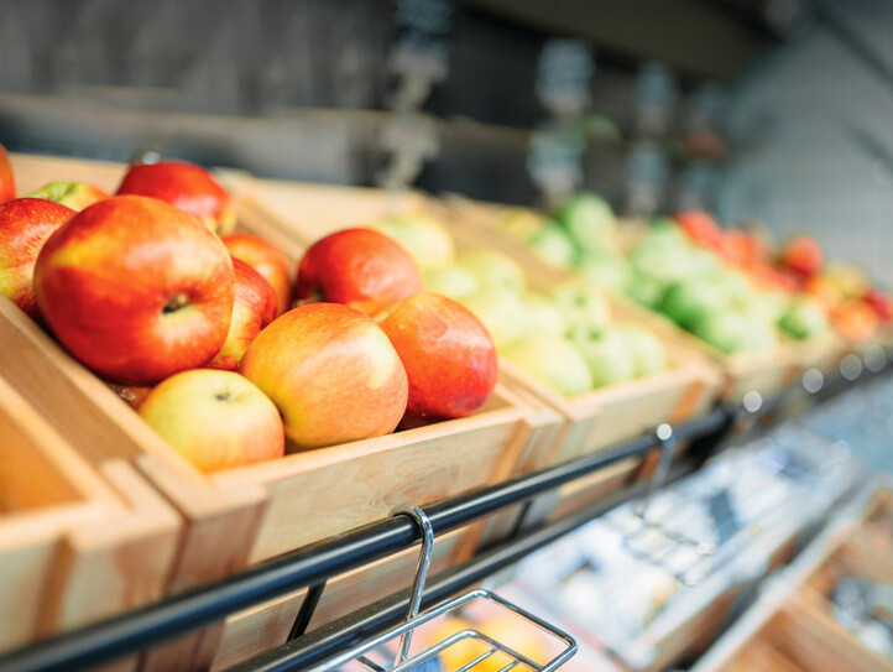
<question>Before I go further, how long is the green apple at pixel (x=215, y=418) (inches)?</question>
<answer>3 in</answer>
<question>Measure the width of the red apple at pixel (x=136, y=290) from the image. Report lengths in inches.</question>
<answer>3 in</answer>
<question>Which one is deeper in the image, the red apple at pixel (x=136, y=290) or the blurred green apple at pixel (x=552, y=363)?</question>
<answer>the blurred green apple</answer>
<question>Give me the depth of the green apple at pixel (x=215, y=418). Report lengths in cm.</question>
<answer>49 cm</answer>
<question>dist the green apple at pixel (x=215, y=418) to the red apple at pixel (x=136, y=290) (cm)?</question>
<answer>7 cm</answer>
